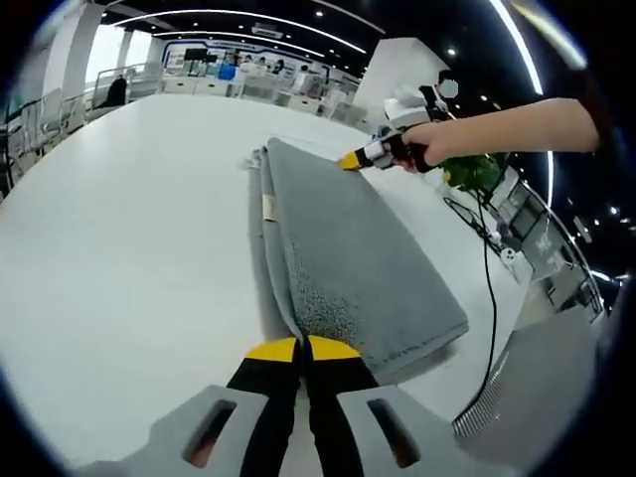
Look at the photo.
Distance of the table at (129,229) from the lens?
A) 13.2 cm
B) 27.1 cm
A
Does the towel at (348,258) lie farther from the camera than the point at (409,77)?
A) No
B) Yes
A
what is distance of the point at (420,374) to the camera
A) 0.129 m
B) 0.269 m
A
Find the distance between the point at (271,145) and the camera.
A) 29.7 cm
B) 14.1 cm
A
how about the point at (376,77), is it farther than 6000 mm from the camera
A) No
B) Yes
A
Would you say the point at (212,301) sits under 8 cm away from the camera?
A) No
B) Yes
A
